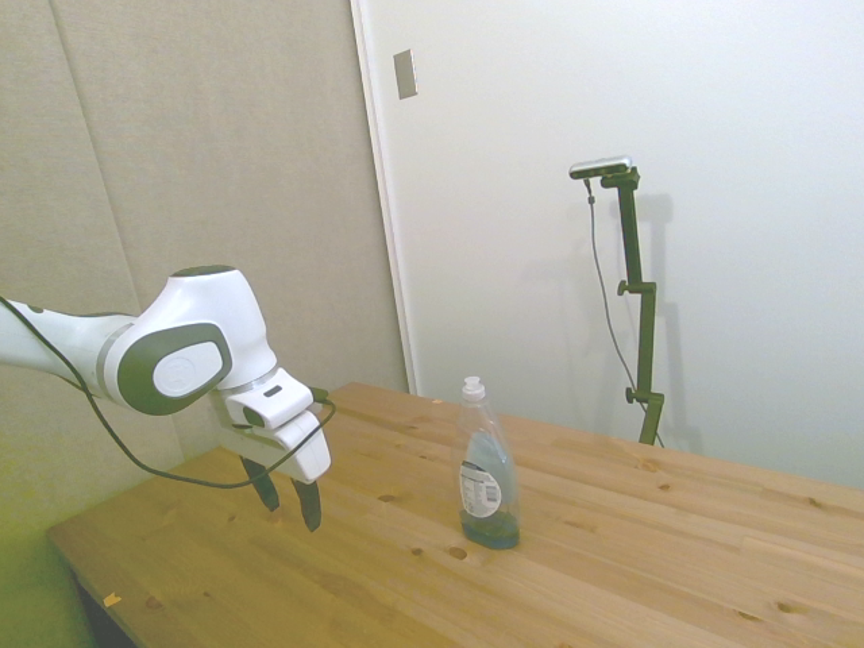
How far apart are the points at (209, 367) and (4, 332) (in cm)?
18.6
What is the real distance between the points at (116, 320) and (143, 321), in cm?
6.8
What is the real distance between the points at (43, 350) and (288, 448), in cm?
26.3
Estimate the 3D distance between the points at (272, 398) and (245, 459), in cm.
16.6
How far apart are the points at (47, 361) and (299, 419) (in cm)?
25.7
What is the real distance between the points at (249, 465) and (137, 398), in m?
0.24
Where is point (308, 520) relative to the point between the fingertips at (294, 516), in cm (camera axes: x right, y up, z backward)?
2.9, 1.1, 4.6
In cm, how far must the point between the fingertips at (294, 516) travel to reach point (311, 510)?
6.1
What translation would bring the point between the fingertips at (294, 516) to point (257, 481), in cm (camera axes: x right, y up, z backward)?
-5.1, 4.6, -0.2
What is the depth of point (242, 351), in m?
0.59
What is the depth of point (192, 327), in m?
0.54
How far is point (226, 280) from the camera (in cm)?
57.7
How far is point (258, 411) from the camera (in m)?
0.58
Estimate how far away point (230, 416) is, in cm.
61.3
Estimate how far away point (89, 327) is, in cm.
57.3
